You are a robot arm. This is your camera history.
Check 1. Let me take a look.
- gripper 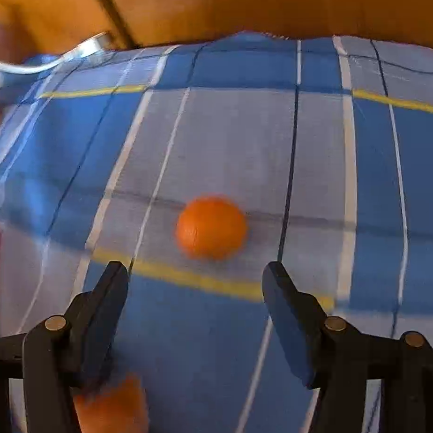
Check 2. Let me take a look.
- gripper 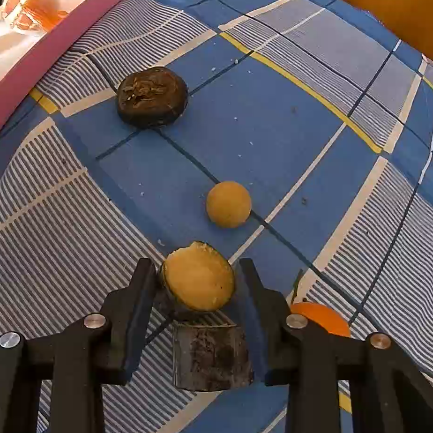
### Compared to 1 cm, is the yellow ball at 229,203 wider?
Yes

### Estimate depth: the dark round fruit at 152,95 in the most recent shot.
Close to 16.5 cm.

